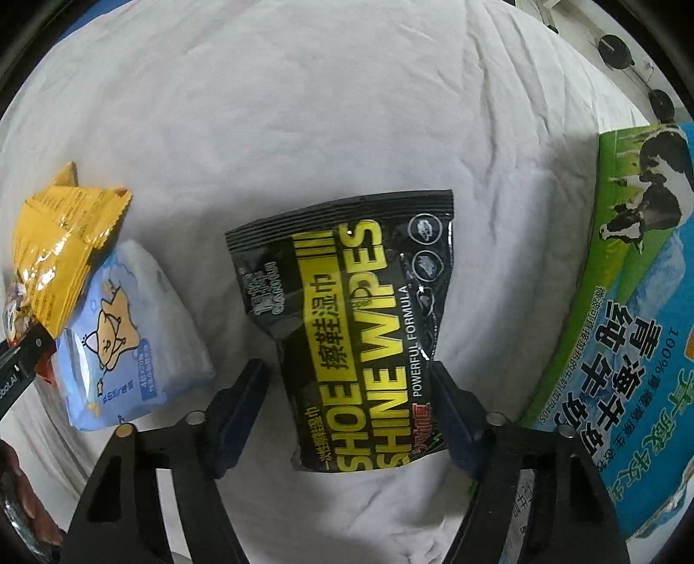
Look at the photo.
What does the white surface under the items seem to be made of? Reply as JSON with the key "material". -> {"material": "fabric"}
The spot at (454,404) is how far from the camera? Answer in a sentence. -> It's 79 mm away.
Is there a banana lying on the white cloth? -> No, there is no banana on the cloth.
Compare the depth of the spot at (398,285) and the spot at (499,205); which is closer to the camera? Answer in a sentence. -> I'd say the spot at (398,285).
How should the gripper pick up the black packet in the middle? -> Squeeze it gently by its sides
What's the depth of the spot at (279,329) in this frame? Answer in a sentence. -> It's roughly 95 mm from the lens.
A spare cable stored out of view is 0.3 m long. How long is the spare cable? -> 0.3 m
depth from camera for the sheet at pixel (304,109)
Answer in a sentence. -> It's roughly 95 mm from the lens.
